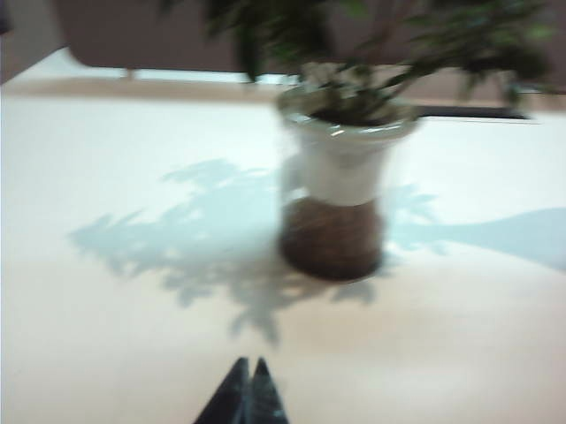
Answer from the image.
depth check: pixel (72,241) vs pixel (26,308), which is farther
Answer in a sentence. In terms of distance to the camera, between pixel (72,241) and pixel (26,308) the larger belongs to pixel (72,241).
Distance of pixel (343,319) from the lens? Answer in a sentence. From the viewpoint of this photo, pixel (343,319) is 30.9 centimeters away.
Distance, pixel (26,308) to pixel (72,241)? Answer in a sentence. Measured point to point, pixel (26,308) and pixel (72,241) are 8.1 centimeters apart.
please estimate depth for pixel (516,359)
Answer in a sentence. From where the picture was taken, pixel (516,359) is about 28.8 centimeters away.
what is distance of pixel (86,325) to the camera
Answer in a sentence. The camera depth at pixel (86,325) is 29.5 centimeters.
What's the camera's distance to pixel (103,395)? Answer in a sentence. Seen from the camera, pixel (103,395) lies at a depth of 25.3 centimeters.
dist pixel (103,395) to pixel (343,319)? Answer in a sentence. The estimated distance from pixel (343,319) to pixel (103,395) is 17.1 centimeters.
